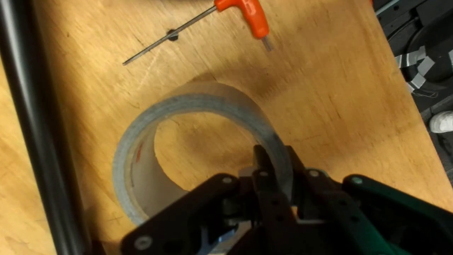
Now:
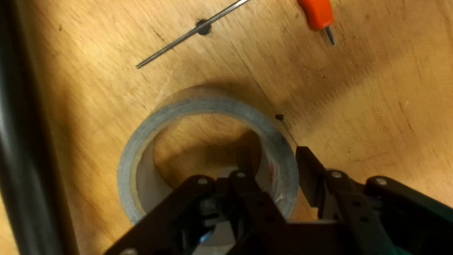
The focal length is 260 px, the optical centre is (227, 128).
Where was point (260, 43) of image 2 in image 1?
[216, 47]
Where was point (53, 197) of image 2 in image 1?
[63, 156]
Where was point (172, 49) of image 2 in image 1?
[149, 51]
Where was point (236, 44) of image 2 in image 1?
[197, 48]
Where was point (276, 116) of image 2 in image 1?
hidden
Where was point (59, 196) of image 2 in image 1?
[67, 156]
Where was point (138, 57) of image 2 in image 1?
[124, 56]
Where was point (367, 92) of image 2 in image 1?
[302, 87]
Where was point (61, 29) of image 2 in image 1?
[68, 36]
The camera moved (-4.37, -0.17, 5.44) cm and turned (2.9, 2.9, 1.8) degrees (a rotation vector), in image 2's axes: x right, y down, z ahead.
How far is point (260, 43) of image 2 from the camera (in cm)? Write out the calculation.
In image 1: (216, 47)
Lens distortion: small
With the camera's turn undone = (216, 47) rotated by (-2.9, -2.9, -1.8) degrees = (201, 62)
Parallax in x = 201 - 260 = -59 px
Pixels from centre = 201 - 227 = -26 px
Depth = (focal length × move right - pixels from centre × move ahead) / parallax = (260 × (-4.37) - (-26) × 5.44) / (-59) = (-1136.2 - (-141.44)) / (-59) = -994.76 / (-59) = 16.9 cm
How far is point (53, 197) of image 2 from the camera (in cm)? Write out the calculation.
In image 1: (63, 156)
Lens distortion: small
With the camera's turn undone = (63, 156) rotated by (-2.9, -2.9, -1.8) degrees = (44, 176)
Parallax in y = 176 - 197 = -21 px
Pixels from centre = 176 - 128 = 48 px
Depth = (focal length × move down - pixels from centre × move ahead) / parallax = (260 × (-0.17) - 48 × 5.44) / (-21) = (-44.2 - 261.12) / (-21) = -305.32 / (-21) = 14.5 cm
